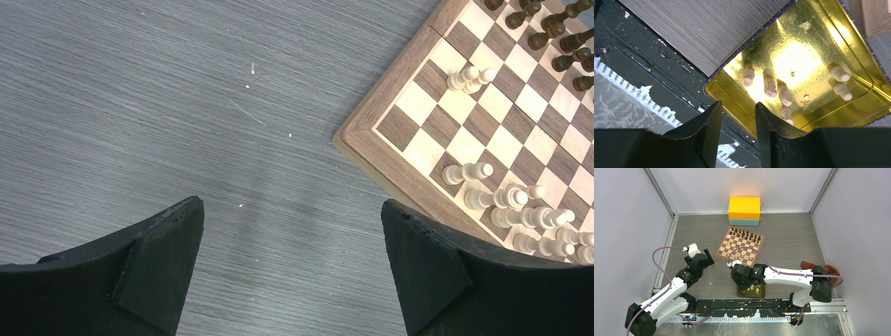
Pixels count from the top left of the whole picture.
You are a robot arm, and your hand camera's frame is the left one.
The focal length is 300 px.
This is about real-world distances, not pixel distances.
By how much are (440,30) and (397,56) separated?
0.042 metres

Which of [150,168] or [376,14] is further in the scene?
[376,14]

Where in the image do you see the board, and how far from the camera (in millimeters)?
(392, 150), 255 millimeters

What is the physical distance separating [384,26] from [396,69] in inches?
2.50

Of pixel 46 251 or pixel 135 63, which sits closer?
pixel 46 251

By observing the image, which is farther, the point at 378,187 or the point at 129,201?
the point at 378,187

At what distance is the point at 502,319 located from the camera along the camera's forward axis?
0.063m

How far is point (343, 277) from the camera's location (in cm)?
25.5

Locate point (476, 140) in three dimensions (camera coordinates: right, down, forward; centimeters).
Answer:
(16.4, -2.6, 27.4)

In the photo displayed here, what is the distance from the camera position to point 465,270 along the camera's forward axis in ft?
0.247

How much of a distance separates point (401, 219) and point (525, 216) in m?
0.192

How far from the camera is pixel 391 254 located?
0.440 feet

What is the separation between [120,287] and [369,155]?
0.205 m

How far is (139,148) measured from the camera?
0.236m

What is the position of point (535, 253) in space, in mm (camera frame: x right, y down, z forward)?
(216, 76, 270)

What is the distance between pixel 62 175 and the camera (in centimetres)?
22.2

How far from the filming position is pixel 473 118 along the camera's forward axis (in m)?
0.276

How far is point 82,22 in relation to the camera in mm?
240
